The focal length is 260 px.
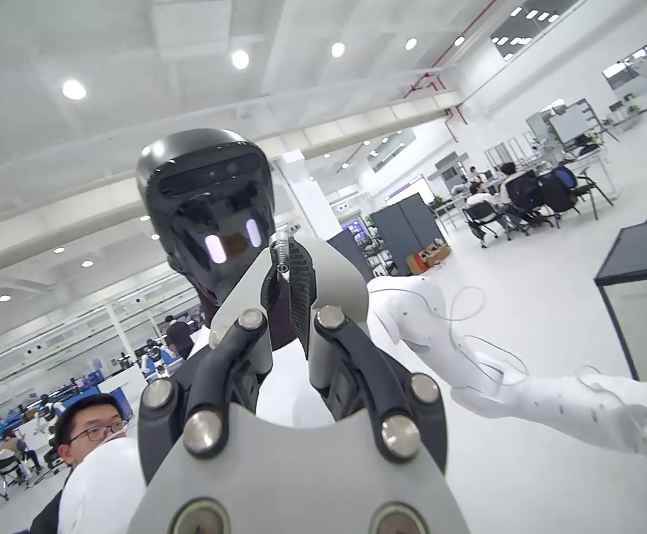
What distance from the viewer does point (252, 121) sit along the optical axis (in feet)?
16.88

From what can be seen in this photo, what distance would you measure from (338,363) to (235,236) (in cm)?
26.3

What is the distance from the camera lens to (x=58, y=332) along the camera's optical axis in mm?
5135

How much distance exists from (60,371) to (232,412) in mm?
7656

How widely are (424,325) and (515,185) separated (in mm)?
3623

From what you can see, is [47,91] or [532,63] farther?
[532,63]

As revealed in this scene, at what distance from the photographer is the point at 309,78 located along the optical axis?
4968mm

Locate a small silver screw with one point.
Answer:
(278,253)

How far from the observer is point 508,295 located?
2826 mm

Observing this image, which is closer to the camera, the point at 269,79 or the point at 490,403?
the point at 490,403

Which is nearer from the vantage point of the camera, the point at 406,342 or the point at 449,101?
the point at 406,342

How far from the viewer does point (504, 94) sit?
244.67 inches

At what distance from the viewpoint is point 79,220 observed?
159.59 inches

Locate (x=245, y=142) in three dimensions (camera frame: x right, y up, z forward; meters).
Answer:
(-0.090, 0.139, 0.280)

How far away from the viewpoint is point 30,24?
203.5 centimetres

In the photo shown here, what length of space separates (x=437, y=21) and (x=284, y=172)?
4657 millimetres

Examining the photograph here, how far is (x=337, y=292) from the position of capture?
10.0 centimetres

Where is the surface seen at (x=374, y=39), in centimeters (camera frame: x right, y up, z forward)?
(100.4, 450.4, 485.0)
